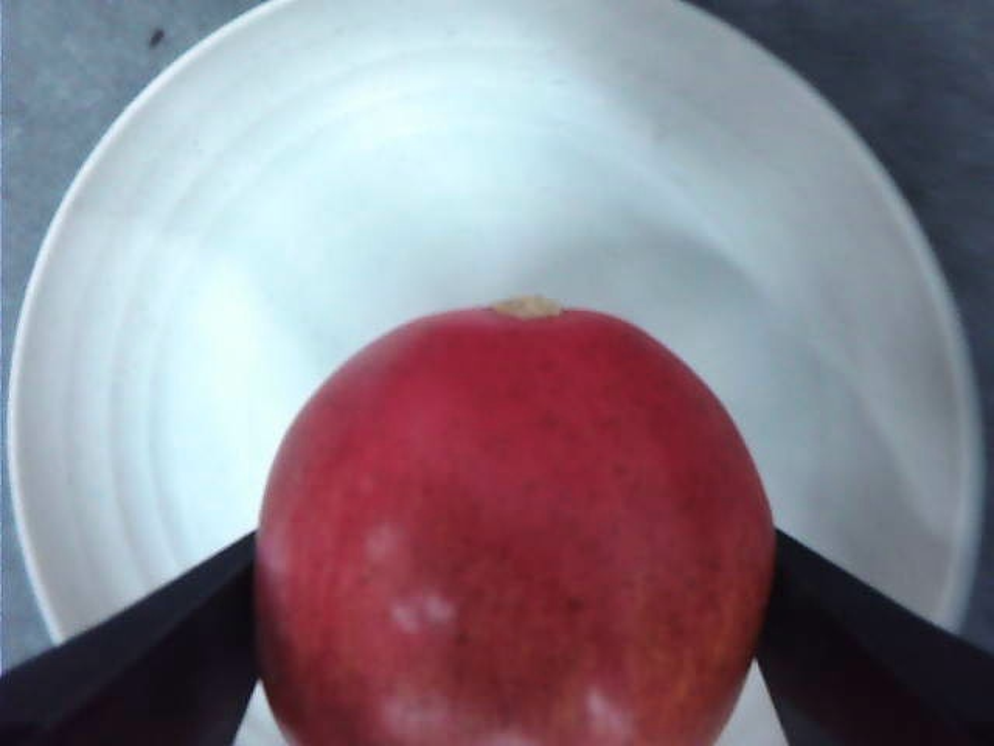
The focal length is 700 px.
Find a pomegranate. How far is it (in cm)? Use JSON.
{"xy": [513, 530], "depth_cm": 8.1}
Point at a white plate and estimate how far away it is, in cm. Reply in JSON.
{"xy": [312, 204], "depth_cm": 16.9}
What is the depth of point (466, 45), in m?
0.15
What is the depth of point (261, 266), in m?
0.17
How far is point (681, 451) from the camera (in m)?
0.09
